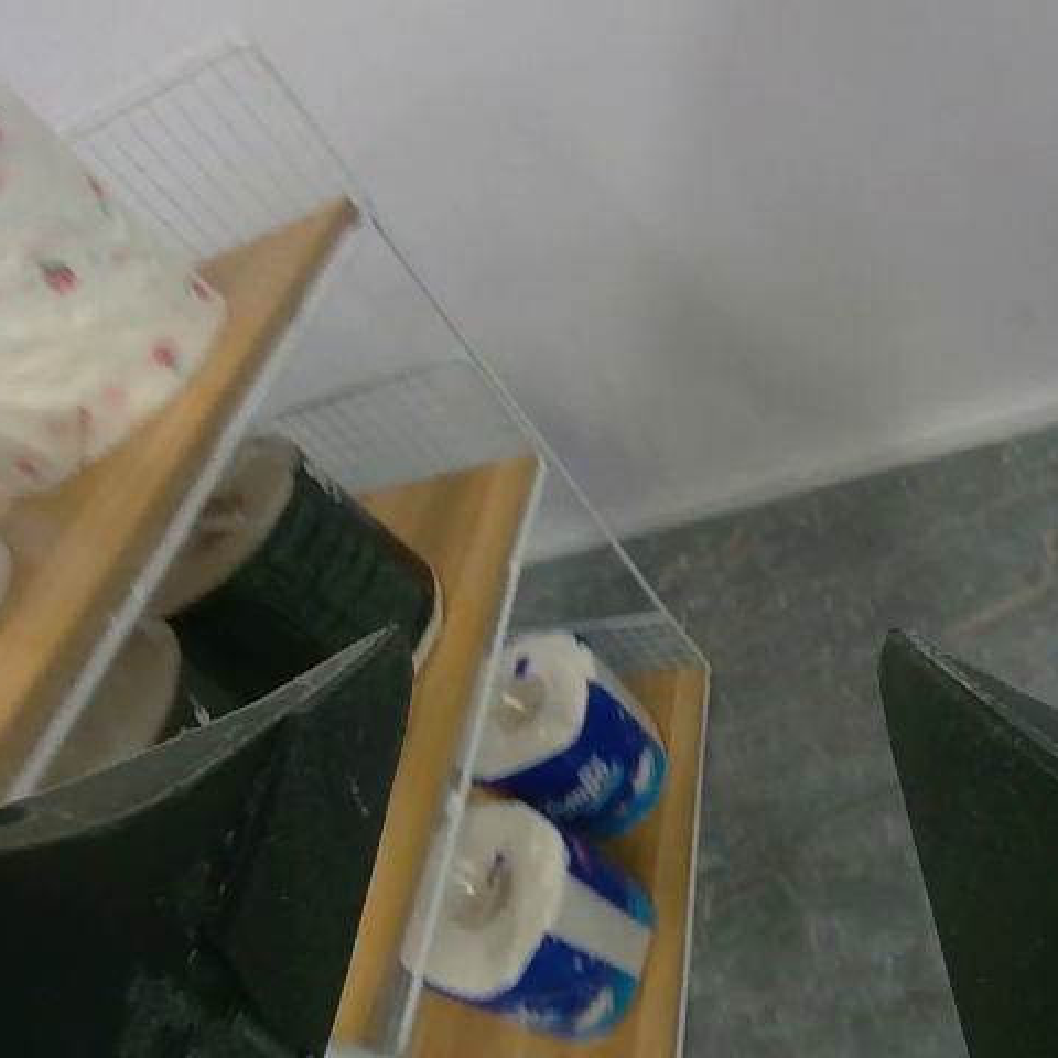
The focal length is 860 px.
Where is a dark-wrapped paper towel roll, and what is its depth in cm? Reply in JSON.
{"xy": [289, 571], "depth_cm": 34.3}
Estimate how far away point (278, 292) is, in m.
0.324
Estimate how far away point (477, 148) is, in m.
0.547
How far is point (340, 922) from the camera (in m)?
0.117
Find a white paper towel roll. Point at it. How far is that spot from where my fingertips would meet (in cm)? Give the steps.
Where the fingertips would meet: at (643, 651), depth ≈ 14.9 cm
White paper towel roll: at (538, 946), depth ≈ 43.1 cm
Ahead = object depth - fingertip depth = 43.1 - 14.9 = 28.2 cm
Right of the fingertips ≈ -5.6 cm
Down from the fingertips ≈ 18.8 cm
Distance = sqrt(ahead^2 + right^2 + down^2) = sqrt(28.2^2 + (-5.6)^2 + 18.8^2) = 34.4 cm
